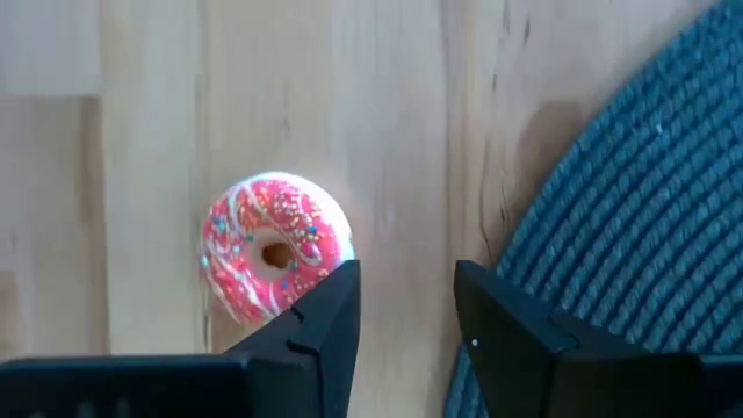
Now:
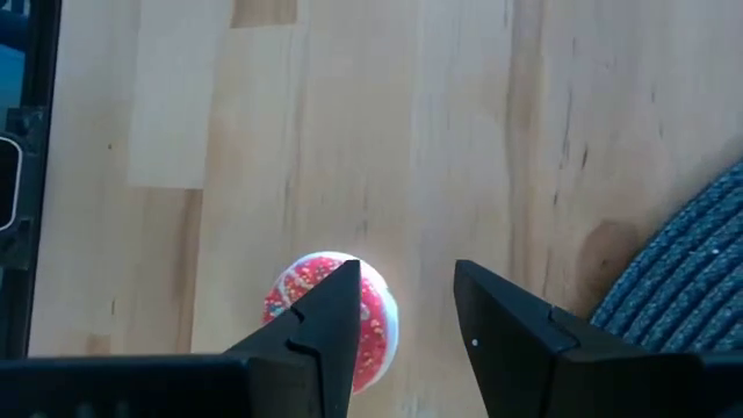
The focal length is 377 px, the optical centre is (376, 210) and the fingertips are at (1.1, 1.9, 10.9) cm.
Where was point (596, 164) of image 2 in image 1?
[539, 38]
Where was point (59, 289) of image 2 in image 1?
out of view
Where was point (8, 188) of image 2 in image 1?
out of view
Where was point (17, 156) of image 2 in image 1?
out of view
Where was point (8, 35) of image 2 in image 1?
out of view
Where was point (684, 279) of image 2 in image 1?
[625, 159]
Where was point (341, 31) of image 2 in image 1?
out of view
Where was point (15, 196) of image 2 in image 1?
out of view
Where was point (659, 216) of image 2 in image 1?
[604, 93]
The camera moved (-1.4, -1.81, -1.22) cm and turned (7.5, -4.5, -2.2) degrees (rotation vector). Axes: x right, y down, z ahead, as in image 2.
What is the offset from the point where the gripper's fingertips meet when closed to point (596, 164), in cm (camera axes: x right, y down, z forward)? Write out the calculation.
Same point in image 1: (539, 38)
Lens distortion: small
Without the rotation = (539, 38) rotated by (-7.5, 4.5, 2.2) degrees = (572, 96)
Parallax in y = 96 − 164 = -68 px
Pixels from centre = 96 − 210 = -114 px
Depth = (focal length × move down − pixels from centre × move ahead) ÷ parallax = (377 × (-1.81) − (-114) × (-1.22)) ÷ (-68) = (-682.37 − 139.08) ÷ (-68) = -821.45 ÷ (-68) = 12.1 cm
Right of the camera = (x − centre x) × depth ÷ focal length = (596 − 376) × 12.1 ÷ 377 = 7.1 cm
Down from the camera = (y − centre y) × depth ÷ focal length = (164 − 210) × 12.1 ÷ 377 = -1.5 cm
From the fingertips = (right, down, depth) − fingertips = (7.1, -1.5, 12.1) − (1.1, 1.9, 10.9) = (6.0, -3.4, 1.2) cm
Between the fingers? no
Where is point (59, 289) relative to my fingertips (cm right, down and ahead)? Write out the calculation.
Same point in image 1: out of view, so can't triangulate
Depth ≈ 18.0 cm
Right of the camera ≈ -15.4 cm
Down from the camera ≈ 3.8 cm
From the fingertips = (right, down, depth) − fingertips = (-15.4, 3.8, 18.0) − (1.1, 1.9, 10.9) = (-16.5, 1.9, 7.1) cm
Between the fingers? no
